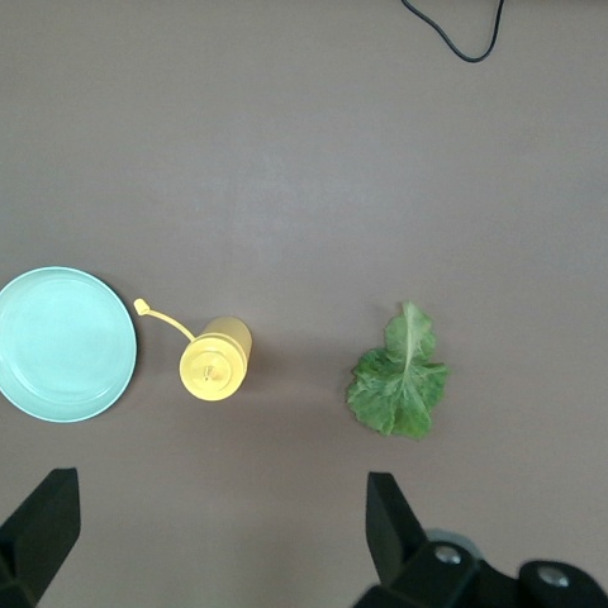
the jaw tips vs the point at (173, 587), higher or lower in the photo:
higher
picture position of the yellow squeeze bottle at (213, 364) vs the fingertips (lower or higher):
higher
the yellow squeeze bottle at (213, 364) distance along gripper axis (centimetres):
29
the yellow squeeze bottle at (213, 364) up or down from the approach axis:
down
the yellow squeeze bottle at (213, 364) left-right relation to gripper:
left
